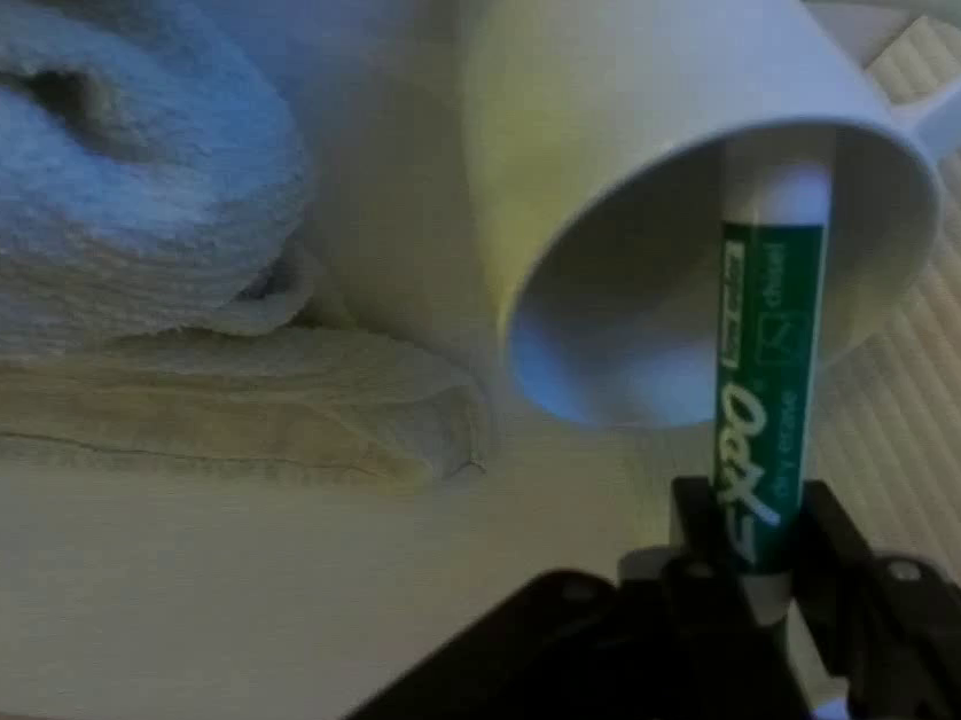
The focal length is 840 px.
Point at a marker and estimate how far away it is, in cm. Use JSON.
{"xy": [778, 158], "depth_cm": 12.0}
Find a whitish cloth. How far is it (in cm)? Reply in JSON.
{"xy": [90, 185], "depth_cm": 15.5}
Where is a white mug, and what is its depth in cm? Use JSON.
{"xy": [615, 84], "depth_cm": 12.7}
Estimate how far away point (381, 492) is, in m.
0.387
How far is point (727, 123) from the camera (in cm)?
11.4
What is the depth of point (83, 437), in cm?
29.9
